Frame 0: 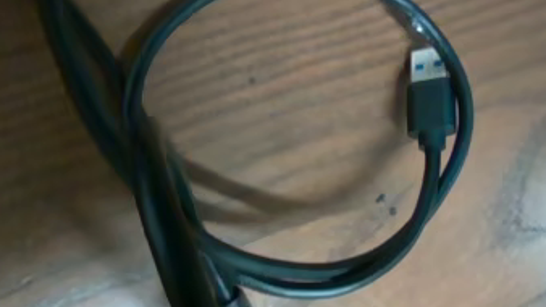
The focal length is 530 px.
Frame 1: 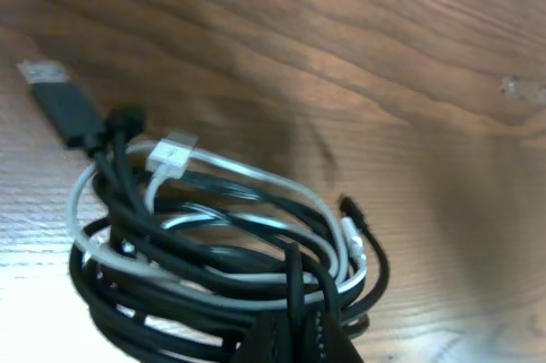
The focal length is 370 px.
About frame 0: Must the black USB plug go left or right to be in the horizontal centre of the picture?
left

